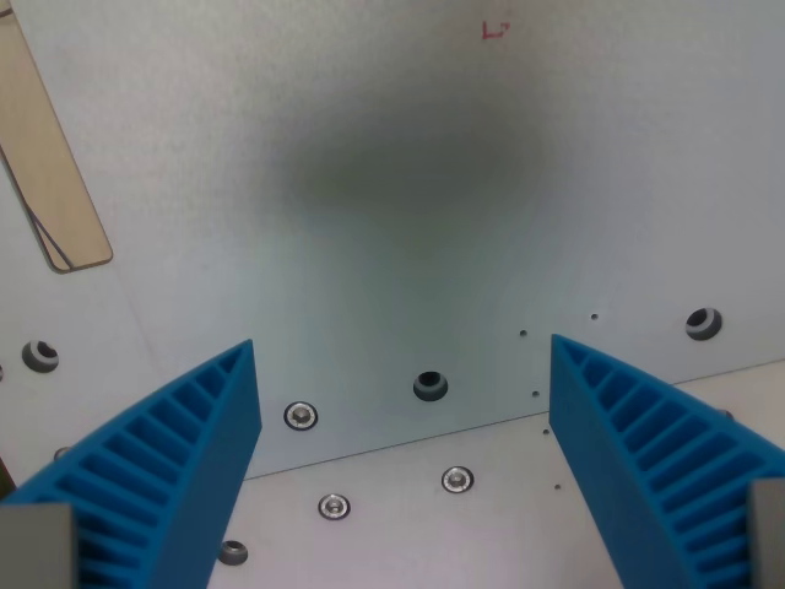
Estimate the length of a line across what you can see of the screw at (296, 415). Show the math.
True size ≈ 1.7 cm
Endpoints: (283, 415), (317, 415)
Apparent size = 317 - 283 = 34 px
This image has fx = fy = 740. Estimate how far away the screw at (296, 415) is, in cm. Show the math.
Depth = focal length * true size / apparent size = 740 * 1.7 / 34 = 37.0 cm
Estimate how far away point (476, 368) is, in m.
0.38
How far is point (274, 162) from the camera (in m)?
0.32
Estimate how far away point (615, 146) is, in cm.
32.7
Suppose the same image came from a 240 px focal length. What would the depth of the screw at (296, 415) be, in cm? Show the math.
Depth = focal length * true size / apparent size = 240 * 1.7 / 34 = 12.0 cm
